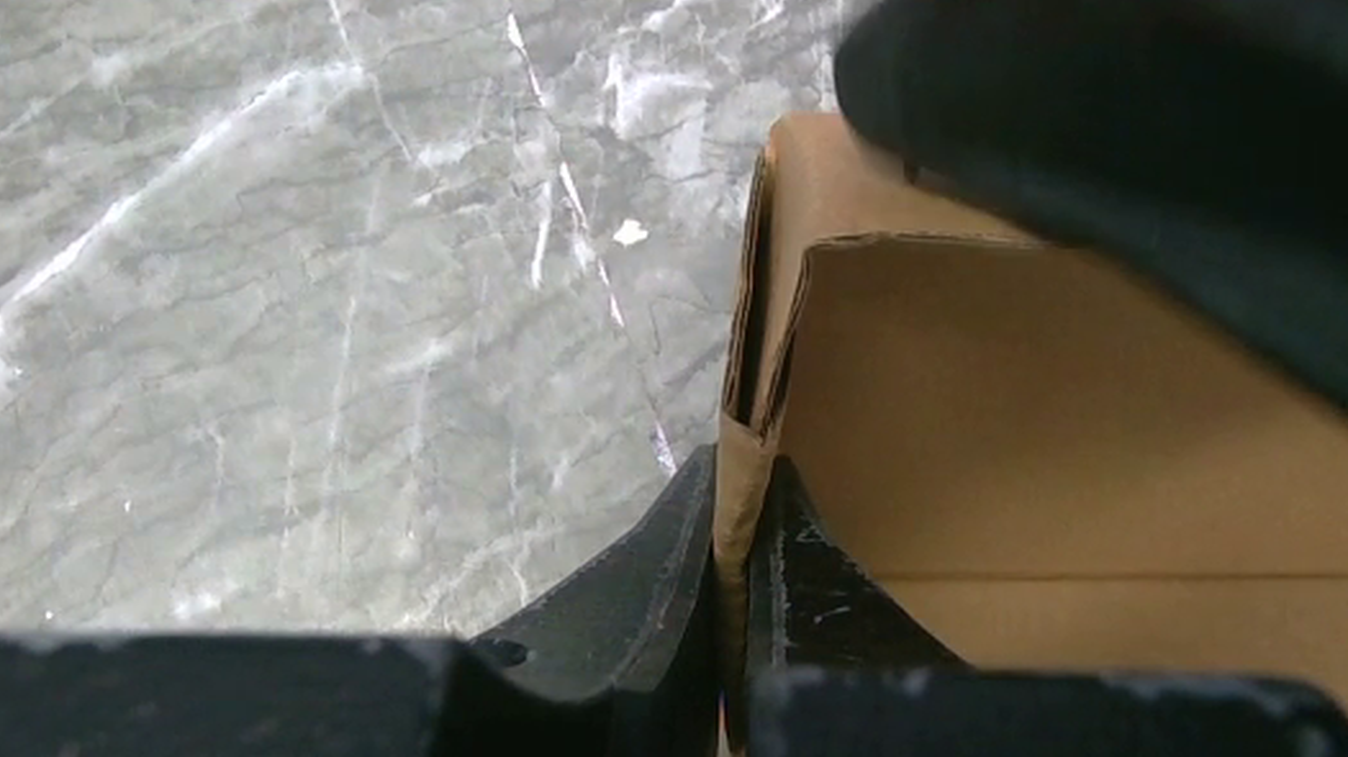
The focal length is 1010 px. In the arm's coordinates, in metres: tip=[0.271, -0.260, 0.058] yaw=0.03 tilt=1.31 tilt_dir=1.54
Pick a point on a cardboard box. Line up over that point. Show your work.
Cardboard box: at (1066, 473)
Where the gripper would land: (747, 477)
Error right in the picture ≈ 0.058 m
Error up in the picture ≈ 0.009 m
Picture right, in the arm's axes = (cos(yaw), sin(yaw)) = (cos(0.03), sin(0.03)) = (1.000, 0.030)
Picture up, in the arm's axes = (-sin(yaw), cos(yaw)) = (-0.030, 1.000)
Move = error right × picture right + error up × picture up = 0.058 × (1.000, 0.030) + 0.009 × (-0.030, 1.000) = (0.058, 0.011) m
New position = tip + move = (0.271, -0.260) + (0.058, 0.011) = (0.329, -0.249) m
Distance to move = √(0.058² + 0.011²) = 0.059 m
Already lined up (within 0.02 m)? 0.059 ≥ 0.02, so no
